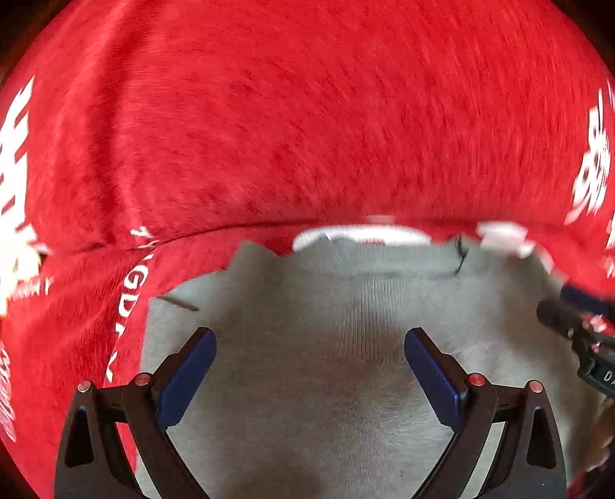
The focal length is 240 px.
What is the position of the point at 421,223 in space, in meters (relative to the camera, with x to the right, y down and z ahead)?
(0.108, -0.038, 0.211)

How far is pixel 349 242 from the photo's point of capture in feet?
0.686

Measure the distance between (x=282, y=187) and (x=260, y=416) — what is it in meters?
0.152

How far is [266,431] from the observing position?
0.110 meters

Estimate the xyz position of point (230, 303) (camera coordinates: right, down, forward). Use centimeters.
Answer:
(-5.8, 3.0, 16.5)

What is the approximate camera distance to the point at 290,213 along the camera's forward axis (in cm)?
19.2

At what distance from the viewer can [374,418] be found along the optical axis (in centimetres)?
11.4

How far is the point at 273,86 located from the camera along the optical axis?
0.353 feet

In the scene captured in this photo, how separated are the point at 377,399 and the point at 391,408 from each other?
1.1 centimetres

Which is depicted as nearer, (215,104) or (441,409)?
(441,409)

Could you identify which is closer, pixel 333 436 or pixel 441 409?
pixel 441 409

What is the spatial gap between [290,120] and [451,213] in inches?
6.35

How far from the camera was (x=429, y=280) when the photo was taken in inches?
7.22

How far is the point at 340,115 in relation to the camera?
4.75 inches

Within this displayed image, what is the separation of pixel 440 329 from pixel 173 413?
17.3cm

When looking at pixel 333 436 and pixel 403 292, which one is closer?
pixel 333 436

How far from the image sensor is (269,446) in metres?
0.104
